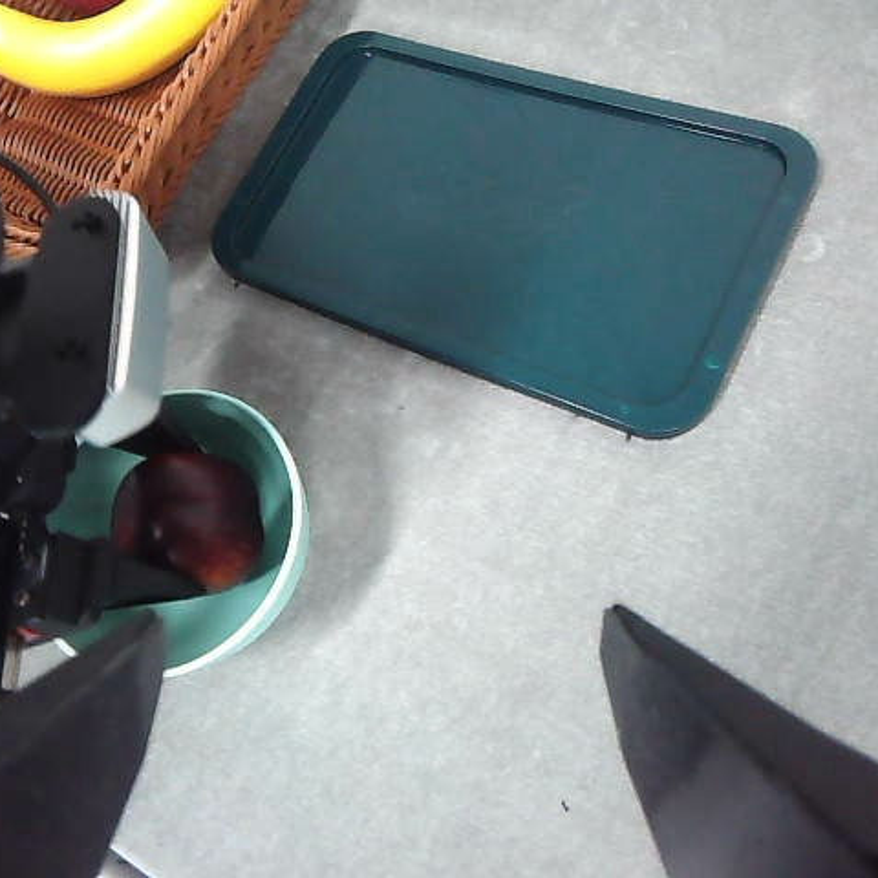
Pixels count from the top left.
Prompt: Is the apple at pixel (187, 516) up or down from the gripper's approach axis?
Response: It's down in the gripper's frame.

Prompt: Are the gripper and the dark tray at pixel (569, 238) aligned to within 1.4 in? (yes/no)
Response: No

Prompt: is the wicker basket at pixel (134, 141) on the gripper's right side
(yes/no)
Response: No

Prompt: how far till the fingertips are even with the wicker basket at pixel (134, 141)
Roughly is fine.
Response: Looks like 13 in.

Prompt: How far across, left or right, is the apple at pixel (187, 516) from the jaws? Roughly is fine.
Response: About 3 in left, I think.

